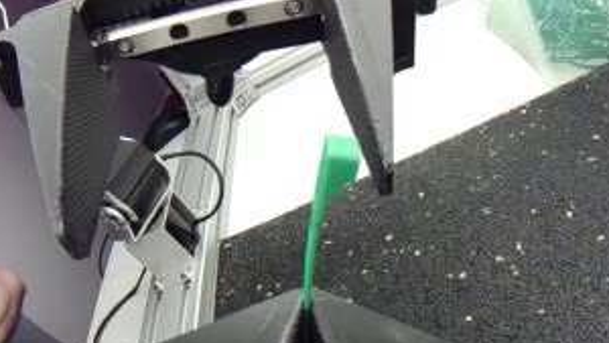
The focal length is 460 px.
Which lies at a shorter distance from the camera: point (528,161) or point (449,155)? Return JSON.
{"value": "point (528,161)"}
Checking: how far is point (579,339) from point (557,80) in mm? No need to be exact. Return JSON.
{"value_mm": 293}
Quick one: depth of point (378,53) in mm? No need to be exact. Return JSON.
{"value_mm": 113}
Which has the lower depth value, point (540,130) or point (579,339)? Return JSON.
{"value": "point (579,339)"}
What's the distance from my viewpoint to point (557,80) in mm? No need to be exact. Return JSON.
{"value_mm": 436}
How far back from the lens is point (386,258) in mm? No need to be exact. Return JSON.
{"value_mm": 392}
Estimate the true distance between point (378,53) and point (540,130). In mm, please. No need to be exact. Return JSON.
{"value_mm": 357}
